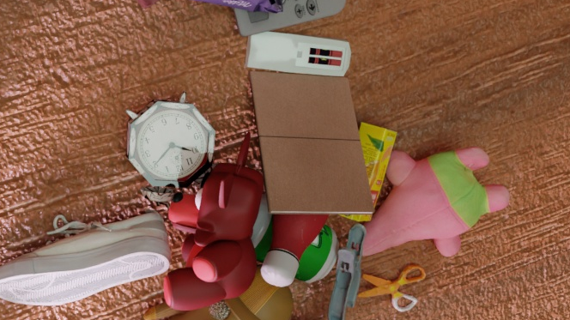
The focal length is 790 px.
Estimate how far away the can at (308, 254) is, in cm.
110.3
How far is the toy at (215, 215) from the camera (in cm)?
97.5
